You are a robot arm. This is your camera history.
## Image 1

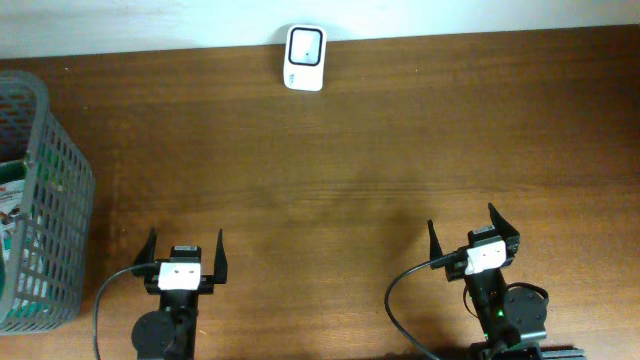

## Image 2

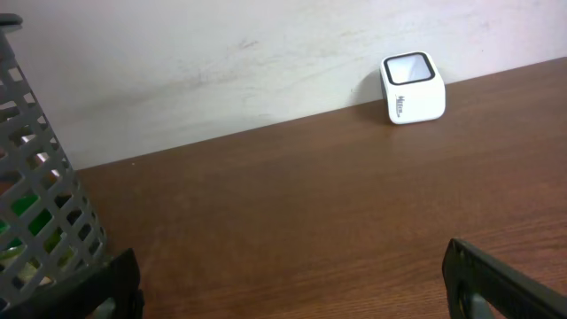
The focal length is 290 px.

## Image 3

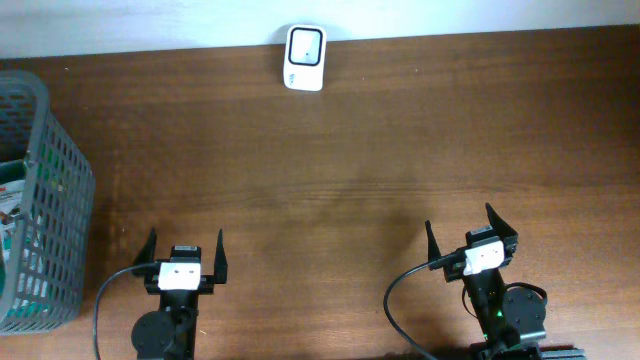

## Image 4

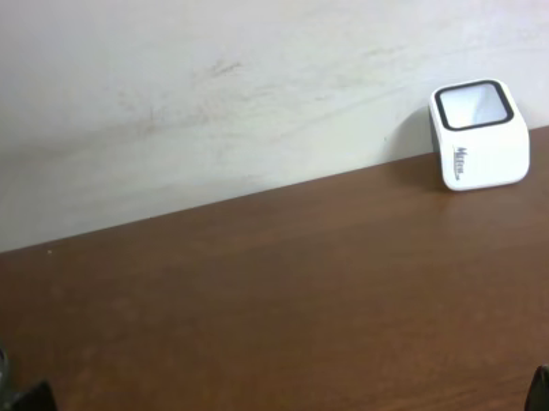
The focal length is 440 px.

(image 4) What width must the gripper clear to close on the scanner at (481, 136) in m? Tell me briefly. Best guess: 0.093 m.
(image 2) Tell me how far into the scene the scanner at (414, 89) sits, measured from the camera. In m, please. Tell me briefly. Somewhere near 0.468 m.
